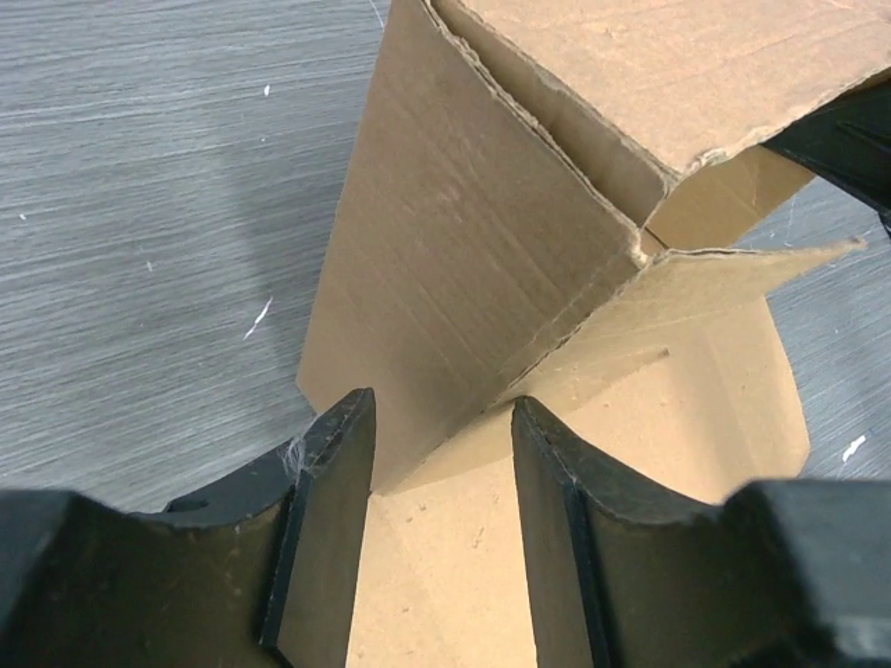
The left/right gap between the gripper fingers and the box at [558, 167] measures 0.8 inches right.
